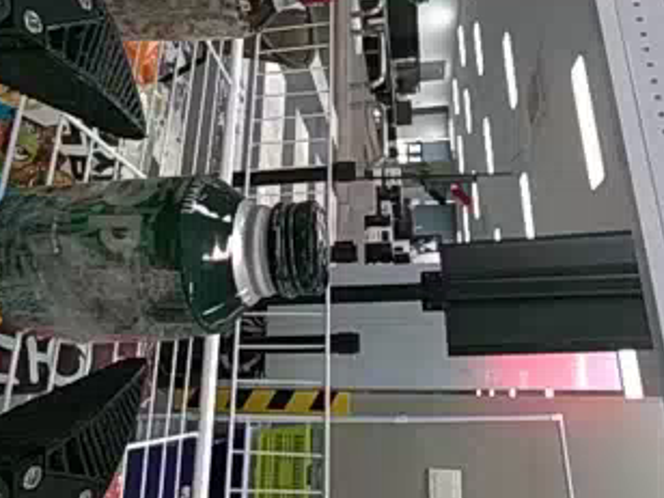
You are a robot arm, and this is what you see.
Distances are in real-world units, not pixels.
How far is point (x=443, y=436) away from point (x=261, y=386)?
0.8 meters.
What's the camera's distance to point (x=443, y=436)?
1.9 meters.
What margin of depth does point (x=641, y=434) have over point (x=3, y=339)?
1.5 meters.
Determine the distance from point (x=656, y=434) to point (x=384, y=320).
1.1 meters.
